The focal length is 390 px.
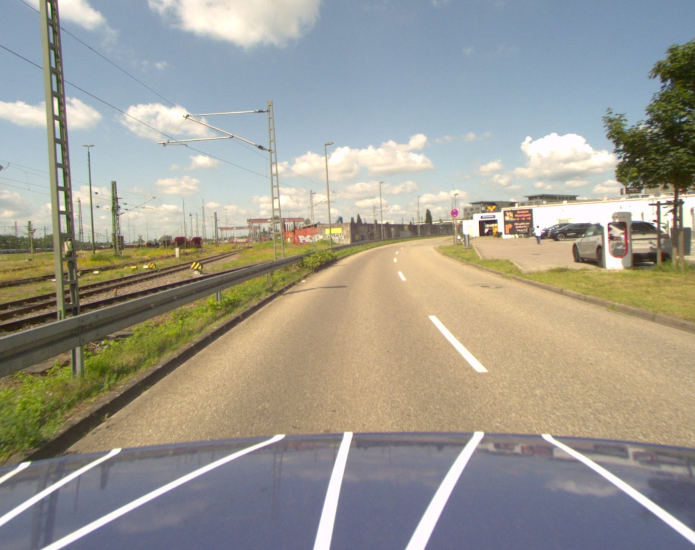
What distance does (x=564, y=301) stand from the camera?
29.8ft

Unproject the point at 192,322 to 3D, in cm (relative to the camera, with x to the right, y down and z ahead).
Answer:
(-324, 96, 817)

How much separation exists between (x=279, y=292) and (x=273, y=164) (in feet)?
25.7

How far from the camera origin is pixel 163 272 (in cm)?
2581

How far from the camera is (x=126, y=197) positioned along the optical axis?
44320mm

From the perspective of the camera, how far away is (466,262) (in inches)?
773

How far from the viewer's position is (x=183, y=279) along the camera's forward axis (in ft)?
66.8

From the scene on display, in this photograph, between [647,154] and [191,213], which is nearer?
[647,154]

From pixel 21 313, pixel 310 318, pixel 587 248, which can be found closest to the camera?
pixel 310 318

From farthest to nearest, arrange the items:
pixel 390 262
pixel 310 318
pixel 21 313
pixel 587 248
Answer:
1. pixel 390 262
2. pixel 587 248
3. pixel 21 313
4. pixel 310 318

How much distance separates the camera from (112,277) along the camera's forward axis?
22420 millimetres

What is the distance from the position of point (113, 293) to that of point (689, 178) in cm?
1936

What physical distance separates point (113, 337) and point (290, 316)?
4069 millimetres

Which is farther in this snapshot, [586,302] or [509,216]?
[509,216]

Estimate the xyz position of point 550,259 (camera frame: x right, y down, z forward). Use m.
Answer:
(10.31, -0.82, 19.69)

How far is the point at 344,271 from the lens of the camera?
1747cm

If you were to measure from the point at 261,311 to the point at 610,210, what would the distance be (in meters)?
56.5

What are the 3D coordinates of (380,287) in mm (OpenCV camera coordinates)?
(1039, 360, 12510)

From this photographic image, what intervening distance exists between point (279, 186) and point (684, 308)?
45.1ft

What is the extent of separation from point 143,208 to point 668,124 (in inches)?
1831

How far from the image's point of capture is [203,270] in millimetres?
26100

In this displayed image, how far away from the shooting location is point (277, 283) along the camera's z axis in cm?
1250

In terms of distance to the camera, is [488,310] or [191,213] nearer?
[488,310]
